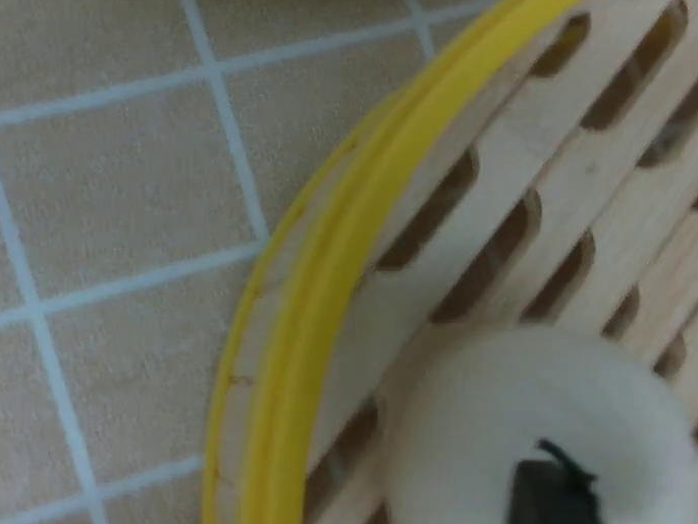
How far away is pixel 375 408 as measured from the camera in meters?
0.167

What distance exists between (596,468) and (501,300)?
0.132 ft

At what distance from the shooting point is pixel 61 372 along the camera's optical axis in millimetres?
177

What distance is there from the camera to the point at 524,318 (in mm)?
179

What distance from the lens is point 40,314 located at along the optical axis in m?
0.178

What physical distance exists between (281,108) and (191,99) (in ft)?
0.063

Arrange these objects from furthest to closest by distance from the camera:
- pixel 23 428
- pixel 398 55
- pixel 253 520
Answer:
pixel 398 55
pixel 23 428
pixel 253 520

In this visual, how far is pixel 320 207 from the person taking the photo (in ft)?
0.482

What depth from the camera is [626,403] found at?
5.99 inches

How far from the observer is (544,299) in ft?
0.595

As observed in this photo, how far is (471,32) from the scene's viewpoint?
144 mm

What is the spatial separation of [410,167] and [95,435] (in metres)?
0.088

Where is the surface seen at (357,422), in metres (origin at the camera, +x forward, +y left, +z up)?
(0.167, -0.001, -0.029)

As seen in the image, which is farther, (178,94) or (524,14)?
(178,94)

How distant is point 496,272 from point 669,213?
3.9 cm

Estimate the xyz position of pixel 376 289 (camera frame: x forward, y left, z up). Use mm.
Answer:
(168, -5, -5)

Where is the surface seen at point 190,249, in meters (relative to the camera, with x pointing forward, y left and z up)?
(0.187, 0.033, 0.003)

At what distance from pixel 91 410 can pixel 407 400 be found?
6.3cm

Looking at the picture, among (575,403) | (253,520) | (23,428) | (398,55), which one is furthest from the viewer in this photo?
(398,55)

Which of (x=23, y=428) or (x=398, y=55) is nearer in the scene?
(x=23, y=428)

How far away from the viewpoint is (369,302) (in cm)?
16.7

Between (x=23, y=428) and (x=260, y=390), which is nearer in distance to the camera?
(x=260, y=390)

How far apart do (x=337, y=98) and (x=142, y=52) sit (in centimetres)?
4.2
